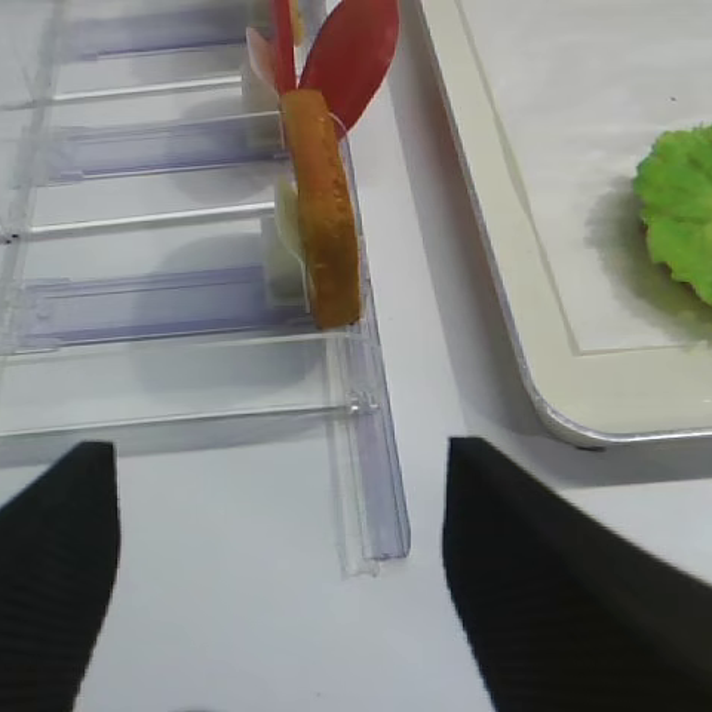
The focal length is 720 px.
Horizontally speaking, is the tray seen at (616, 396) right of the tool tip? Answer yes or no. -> yes
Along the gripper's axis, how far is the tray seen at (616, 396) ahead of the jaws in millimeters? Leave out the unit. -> 168
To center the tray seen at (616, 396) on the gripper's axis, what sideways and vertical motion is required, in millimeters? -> right: 142, down: 70
